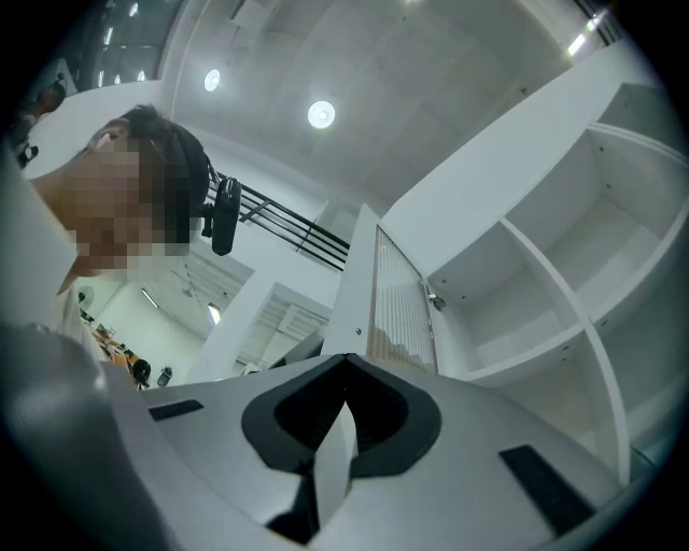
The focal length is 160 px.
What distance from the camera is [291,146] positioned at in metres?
3.377

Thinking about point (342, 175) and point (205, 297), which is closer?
point (205, 297)

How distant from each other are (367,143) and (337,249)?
2.946m

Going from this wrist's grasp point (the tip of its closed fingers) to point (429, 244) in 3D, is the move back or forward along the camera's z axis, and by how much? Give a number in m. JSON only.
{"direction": "forward", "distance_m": 0.859}

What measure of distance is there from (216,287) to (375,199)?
4088 millimetres

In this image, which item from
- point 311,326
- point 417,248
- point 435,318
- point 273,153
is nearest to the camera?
point 435,318

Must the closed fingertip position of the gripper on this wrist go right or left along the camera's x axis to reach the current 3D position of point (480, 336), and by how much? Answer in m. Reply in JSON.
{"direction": "right", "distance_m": 0.450}

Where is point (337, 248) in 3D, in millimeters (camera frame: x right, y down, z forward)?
(-114, -376, 2292)

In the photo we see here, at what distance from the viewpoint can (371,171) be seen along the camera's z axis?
3.664 m

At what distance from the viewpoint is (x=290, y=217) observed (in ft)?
7.150

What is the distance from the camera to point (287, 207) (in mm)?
2719

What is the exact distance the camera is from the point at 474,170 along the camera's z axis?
811 millimetres

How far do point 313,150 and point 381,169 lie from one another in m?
1.755

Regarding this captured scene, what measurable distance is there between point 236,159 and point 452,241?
14.103 feet

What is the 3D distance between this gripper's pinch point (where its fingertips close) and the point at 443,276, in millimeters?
465

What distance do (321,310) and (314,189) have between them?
2688mm

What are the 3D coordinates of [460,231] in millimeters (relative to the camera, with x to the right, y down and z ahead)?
(615, -228, 753)

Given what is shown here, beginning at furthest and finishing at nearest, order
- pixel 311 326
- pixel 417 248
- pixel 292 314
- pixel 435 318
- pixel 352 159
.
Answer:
pixel 352 159, pixel 311 326, pixel 292 314, pixel 417 248, pixel 435 318

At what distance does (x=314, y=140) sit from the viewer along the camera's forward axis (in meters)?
3.259

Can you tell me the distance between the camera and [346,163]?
3587 millimetres

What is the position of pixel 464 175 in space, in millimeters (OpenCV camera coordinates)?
(843, -699, 897)

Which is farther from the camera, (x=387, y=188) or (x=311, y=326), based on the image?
(x=387, y=188)

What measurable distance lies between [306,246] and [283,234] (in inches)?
13.02

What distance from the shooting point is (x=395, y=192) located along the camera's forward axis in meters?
3.922

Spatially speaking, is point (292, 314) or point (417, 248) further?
point (292, 314)

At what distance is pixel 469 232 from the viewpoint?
68.4 cm

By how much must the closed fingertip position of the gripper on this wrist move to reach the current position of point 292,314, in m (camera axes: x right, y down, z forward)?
(-0.602, 0.410, 1.677)
